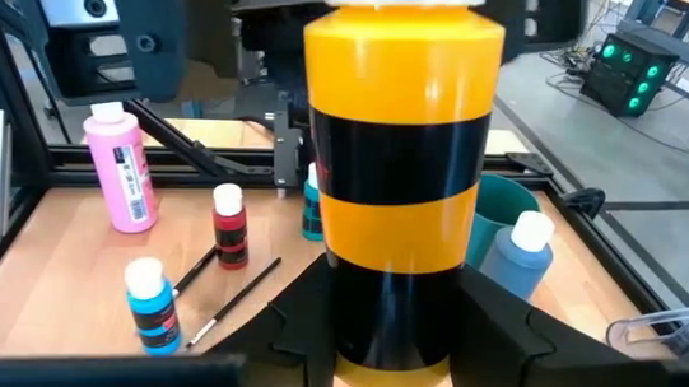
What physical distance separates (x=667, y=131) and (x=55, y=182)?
367.1cm

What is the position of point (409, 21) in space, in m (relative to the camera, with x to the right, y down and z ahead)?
(0.010, -0.026, 0.063)

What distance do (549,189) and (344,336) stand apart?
2.096 ft

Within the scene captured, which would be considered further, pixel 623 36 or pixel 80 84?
pixel 623 36

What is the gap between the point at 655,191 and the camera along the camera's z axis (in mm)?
2296

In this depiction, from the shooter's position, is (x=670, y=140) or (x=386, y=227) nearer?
(x=386, y=227)

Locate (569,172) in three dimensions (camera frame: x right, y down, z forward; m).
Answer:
(1.304, -0.122, 2.360)

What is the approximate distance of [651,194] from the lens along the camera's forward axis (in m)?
2.267

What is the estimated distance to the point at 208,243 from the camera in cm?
48.8

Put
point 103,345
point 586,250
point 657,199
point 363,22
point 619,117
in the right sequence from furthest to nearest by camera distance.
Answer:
point 619,117
point 657,199
point 586,250
point 103,345
point 363,22

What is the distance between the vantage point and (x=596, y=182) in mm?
2302

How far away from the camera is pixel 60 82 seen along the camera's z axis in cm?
12.8

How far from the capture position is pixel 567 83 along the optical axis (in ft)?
11.551

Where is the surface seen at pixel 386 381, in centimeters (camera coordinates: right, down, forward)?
(0.9, 4.0, 8.8)

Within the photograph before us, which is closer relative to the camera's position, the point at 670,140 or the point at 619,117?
the point at 670,140

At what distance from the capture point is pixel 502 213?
1.453ft

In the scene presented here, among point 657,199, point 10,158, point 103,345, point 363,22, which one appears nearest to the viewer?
point 363,22

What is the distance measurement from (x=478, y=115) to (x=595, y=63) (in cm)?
393.7

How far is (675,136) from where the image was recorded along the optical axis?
9.474ft

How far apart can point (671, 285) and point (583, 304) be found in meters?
1.679

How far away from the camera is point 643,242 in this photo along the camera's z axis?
75.69 inches

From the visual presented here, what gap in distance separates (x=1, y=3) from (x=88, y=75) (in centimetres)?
40.1

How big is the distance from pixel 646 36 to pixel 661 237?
1870 millimetres
